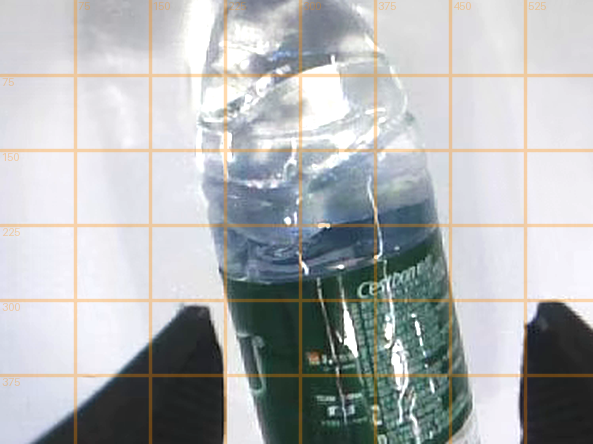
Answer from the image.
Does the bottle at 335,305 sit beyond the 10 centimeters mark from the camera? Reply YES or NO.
YES
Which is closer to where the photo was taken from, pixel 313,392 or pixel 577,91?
pixel 313,392
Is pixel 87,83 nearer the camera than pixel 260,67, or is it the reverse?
pixel 260,67
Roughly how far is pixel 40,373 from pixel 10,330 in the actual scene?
1.6 centimeters
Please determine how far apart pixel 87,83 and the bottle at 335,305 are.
9.7 centimeters
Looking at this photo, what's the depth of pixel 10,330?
24.0 centimeters
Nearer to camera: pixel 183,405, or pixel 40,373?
pixel 183,405
